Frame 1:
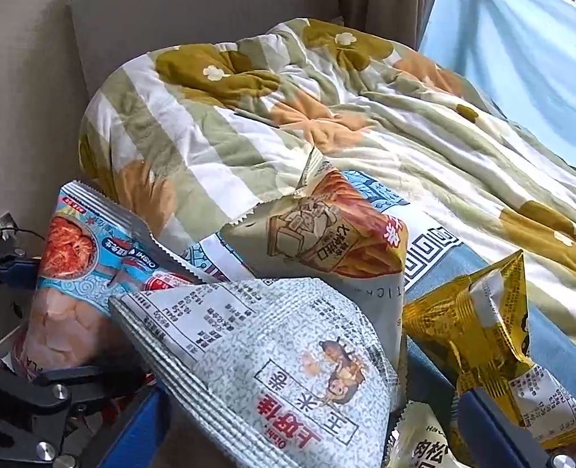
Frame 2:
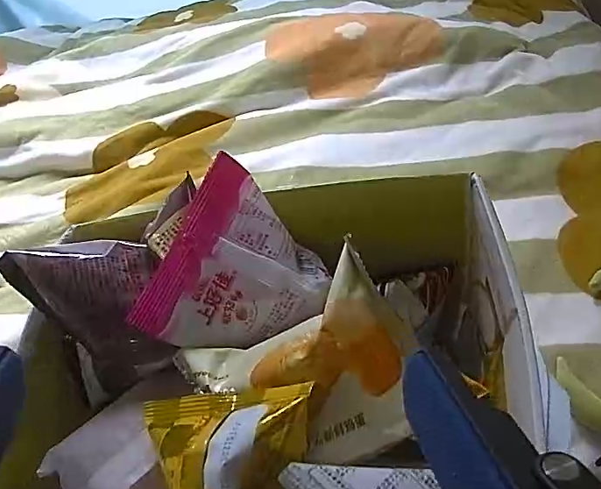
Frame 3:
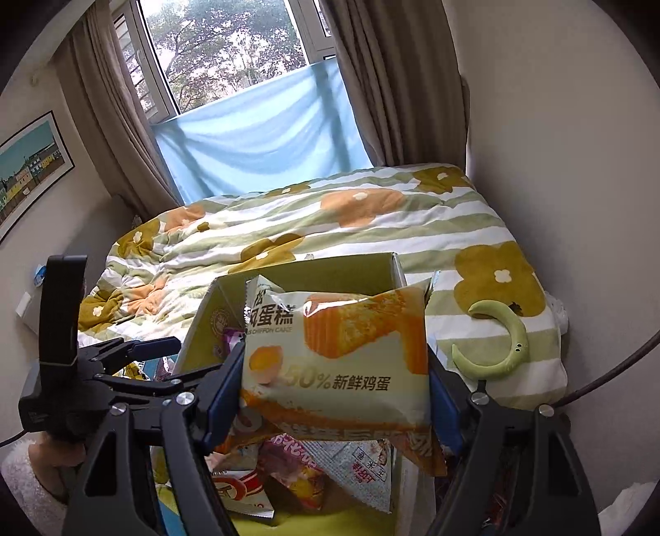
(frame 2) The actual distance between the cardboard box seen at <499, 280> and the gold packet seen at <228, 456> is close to 0.14 metres.
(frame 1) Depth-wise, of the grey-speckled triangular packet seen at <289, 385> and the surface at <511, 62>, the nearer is the grey-speckled triangular packet seen at <289, 385>.
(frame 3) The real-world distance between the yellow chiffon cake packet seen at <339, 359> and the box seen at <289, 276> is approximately 0.22 metres.
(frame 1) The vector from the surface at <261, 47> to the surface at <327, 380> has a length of 0.89 metres.
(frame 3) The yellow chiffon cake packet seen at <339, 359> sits 0.09 metres from the camera.
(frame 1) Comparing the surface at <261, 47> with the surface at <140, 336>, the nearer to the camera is the surface at <140, 336>.
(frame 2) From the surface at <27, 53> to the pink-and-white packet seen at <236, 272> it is 1.12 metres.
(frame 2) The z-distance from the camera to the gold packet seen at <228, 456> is 0.18 metres.
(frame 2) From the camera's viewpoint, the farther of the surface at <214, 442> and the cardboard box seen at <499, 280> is the cardboard box seen at <499, 280>.
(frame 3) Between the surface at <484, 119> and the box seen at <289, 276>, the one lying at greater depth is the surface at <484, 119>.
